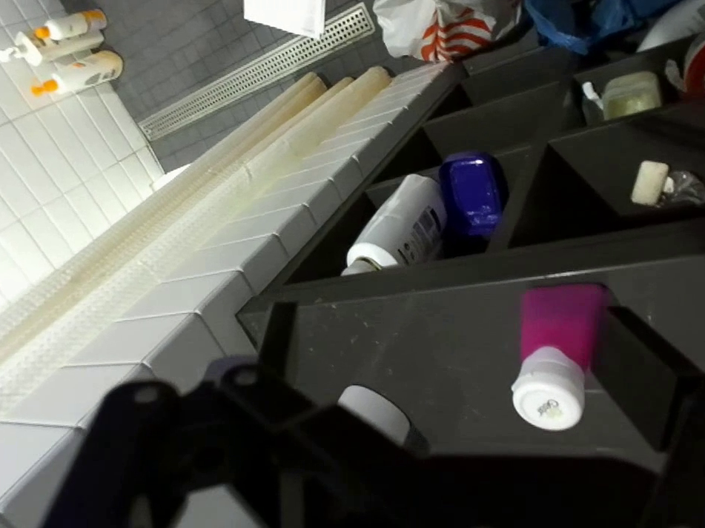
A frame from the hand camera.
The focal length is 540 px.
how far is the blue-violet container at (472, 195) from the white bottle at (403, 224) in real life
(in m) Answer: 0.115
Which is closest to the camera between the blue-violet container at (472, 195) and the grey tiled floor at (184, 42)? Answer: blue-violet container
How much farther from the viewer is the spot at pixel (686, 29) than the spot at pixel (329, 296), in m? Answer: 0.274
